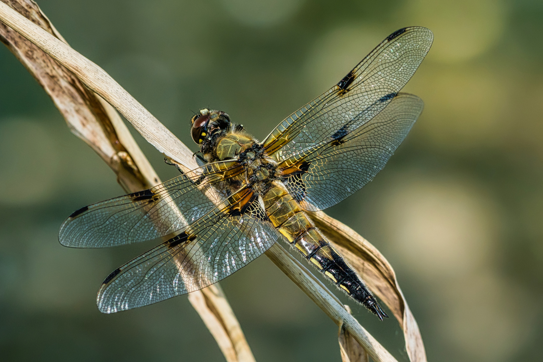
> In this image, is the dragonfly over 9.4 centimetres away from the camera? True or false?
false
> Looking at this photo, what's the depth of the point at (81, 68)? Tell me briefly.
It's 5.2 centimetres away.
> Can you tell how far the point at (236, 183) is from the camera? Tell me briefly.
Depth: 6.6 centimetres.
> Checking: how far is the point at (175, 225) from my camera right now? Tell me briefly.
It's about 6.0 centimetres away.
